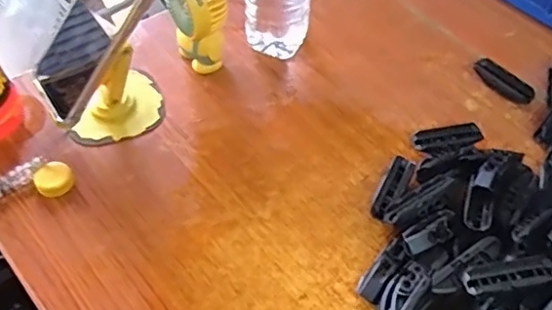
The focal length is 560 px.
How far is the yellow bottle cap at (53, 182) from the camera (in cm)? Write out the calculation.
Edges: (32, 179), (74, 179)
Physical size: about 3.6 cm
Apparent size = 74 - 32 = 42 px
Depth = focal length * physical size / apparent size = 560 * 3.6 / 42 = 48.0 cm
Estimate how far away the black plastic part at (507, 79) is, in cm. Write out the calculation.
Edges: (473, 62), (531, 101)
Physical size: about 7.6 cm
Apparent size = sqrt((531 - 473)^2 + (101 - 62)^2) = 70 px
Depth = focal length * physical size / apparent size = 560 * 7.6 / 70 = 60.8 cm
